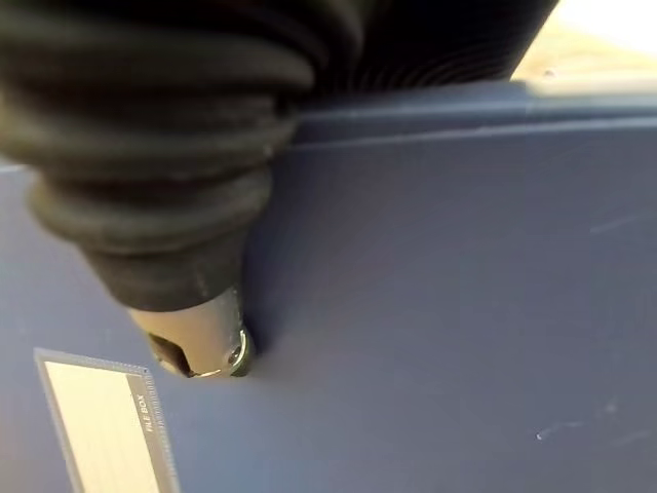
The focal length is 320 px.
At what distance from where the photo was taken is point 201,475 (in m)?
0.13

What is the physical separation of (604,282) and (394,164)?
0.186ft

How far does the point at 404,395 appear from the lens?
0.09 m

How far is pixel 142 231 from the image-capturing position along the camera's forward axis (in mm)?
58

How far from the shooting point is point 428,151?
7.1 cm

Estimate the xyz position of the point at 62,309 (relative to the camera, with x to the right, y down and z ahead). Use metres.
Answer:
(-0.082, 0.015, 0.105)

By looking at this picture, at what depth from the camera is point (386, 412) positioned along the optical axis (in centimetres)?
9.8

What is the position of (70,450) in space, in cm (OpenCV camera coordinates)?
(-10.0, 7.8, 13.2)

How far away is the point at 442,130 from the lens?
2.72 inches

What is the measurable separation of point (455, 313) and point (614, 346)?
39 mm

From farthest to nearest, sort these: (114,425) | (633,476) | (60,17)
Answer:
(114,425), (633,476), (60,17)

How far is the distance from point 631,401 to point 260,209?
0.353 feet

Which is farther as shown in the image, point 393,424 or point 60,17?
point 393,424

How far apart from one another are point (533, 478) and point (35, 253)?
167 mm

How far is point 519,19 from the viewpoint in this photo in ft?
0.28

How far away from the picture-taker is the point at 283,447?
0.392 feet
